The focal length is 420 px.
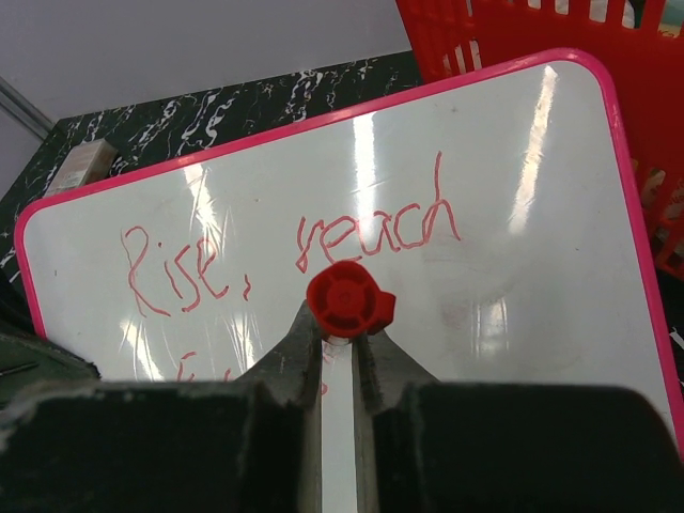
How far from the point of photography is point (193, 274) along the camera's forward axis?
24.3 centimetres

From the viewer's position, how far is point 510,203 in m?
0.208

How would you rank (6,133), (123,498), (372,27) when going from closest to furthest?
(123,498) → (372,27) → (6,133)

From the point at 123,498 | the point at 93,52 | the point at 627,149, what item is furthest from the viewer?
the point at 93,52

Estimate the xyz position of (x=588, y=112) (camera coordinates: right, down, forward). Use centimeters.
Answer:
(11.6, -7.1, 19.8)

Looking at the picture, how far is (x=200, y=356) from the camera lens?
0.244 meters

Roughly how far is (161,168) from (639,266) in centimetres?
25.9

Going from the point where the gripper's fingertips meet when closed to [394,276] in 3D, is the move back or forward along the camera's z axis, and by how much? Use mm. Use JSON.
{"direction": "forward", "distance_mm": 73}

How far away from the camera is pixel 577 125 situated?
0.200m

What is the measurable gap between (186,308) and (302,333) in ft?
0.518

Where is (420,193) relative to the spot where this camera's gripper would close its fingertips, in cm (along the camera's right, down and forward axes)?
(4.0, -5.4, 6.8)

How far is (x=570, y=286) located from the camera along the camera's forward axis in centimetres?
20.5

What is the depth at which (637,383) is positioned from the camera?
0.202 meters

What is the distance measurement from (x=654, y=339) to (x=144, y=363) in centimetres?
27.7

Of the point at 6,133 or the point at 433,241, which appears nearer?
the point at 433,241

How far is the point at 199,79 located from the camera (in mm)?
644

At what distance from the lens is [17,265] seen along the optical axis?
1.850 ft

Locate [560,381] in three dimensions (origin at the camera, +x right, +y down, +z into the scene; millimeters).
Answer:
(107, 60, 208)

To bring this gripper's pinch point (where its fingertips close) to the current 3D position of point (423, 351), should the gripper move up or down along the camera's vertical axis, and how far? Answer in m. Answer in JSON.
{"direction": "down", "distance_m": 0.028}

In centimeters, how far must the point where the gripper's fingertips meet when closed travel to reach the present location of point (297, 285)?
8.6

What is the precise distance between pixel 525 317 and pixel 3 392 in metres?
0.301

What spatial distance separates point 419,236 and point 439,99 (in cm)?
7.0

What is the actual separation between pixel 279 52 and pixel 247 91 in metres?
0.073

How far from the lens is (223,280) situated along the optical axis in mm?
239

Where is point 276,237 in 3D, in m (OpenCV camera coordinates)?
(-0.039, -0.013, 0.232)

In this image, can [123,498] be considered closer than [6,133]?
Yes

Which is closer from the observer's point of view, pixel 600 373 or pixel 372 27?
pixel 600 373
